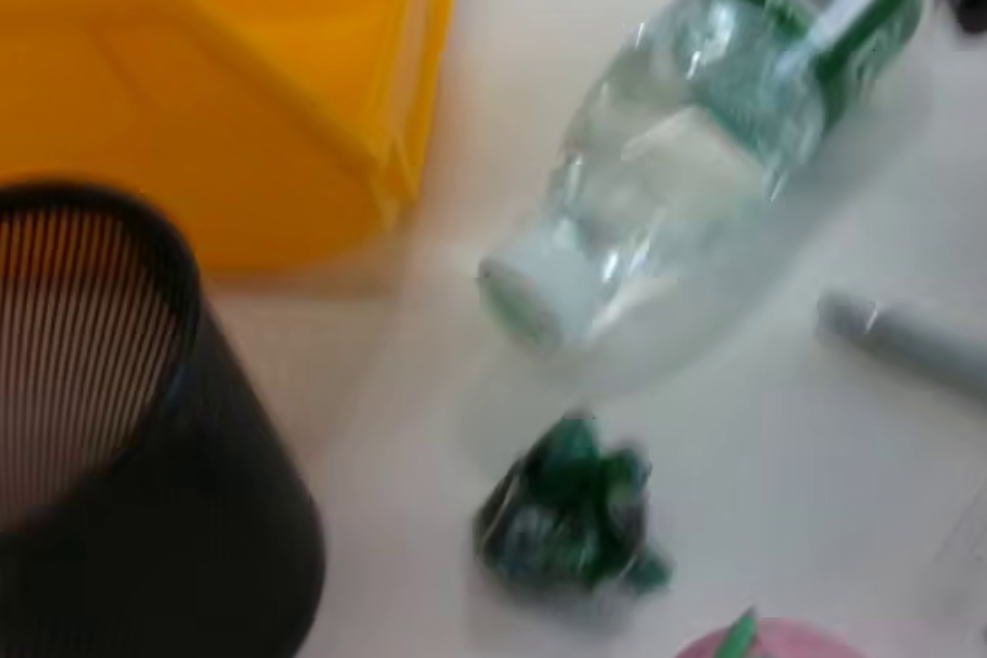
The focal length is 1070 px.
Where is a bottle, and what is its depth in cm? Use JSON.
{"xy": [726, 91], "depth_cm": 28.9}
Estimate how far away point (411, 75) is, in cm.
31.4
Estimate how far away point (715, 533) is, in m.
0.27
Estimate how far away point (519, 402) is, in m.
0.30
